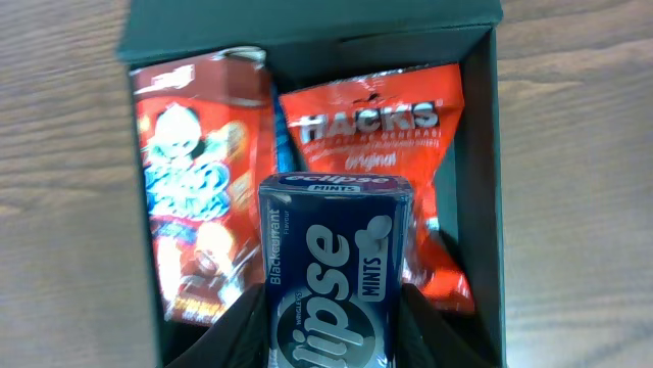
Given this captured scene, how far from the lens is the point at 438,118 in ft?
0.667

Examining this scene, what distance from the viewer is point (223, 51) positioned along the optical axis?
16.5 cm

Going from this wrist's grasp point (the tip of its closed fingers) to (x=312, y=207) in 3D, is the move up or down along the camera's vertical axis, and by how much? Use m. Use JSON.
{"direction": "up", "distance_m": 0.028}

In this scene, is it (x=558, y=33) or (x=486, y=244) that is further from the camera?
(x=558, y=33)

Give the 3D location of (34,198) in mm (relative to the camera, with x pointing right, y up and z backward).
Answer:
(-248, -12, -275)

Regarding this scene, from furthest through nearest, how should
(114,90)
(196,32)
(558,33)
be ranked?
(114,90) > (558,33) > (196,32)

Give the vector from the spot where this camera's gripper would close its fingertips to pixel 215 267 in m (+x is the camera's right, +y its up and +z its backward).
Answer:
(-0.058, -0.009, -0.077)

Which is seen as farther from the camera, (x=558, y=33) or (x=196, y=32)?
(x=558, y=33)

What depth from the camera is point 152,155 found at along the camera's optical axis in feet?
0.566

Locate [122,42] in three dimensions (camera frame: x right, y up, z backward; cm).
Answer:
(-11.0, 7.6, -17.4)

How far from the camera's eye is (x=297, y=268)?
0.271 ft

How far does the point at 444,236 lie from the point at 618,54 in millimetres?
172

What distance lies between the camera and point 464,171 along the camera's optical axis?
0.221 m

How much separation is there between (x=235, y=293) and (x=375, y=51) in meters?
0.151

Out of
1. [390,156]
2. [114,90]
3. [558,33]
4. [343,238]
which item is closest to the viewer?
[343,238]

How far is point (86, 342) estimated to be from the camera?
11.04 inches

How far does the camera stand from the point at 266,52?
0.576 ft

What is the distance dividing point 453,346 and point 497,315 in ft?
0.458

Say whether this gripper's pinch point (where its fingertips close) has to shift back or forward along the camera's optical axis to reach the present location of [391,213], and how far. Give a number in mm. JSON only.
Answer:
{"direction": "back", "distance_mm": 19}

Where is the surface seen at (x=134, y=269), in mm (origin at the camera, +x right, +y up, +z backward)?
(-161, -70, -271)

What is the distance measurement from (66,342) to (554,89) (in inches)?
17.22

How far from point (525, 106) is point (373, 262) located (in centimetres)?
21.4

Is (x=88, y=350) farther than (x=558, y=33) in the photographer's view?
Yes

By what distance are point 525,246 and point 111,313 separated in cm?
33.4

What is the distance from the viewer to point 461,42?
0.590ft

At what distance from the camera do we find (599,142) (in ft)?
0.755

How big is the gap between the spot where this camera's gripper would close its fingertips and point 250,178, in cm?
9.7
